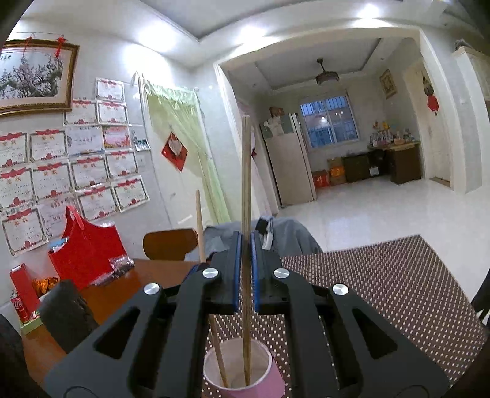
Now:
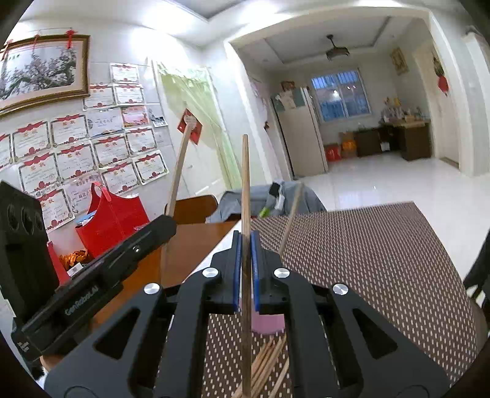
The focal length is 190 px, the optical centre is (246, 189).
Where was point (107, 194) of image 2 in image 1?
[80, 221]
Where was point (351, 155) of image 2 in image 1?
[340, 181]
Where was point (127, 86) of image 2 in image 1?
[111, 104]
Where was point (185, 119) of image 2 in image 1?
[170, 144]
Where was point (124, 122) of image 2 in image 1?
[105, 142]
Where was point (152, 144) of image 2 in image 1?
[133, 168]
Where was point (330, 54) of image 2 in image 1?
[319, 79]
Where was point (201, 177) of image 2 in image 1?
[184, 206]
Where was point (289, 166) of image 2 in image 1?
[276, 195]
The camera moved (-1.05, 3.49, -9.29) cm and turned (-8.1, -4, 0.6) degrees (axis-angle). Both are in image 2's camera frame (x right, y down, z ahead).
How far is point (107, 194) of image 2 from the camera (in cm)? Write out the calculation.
Match in image 1: (80, 221)
Lens distortion: too large to triangulate
Estimated depth ≈ 74.4 cm
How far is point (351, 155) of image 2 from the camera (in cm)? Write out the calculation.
Match in image 1: (340, 181)
Lens distortion: too large to triangulate
Estimated depth ≈ 388.8 cm
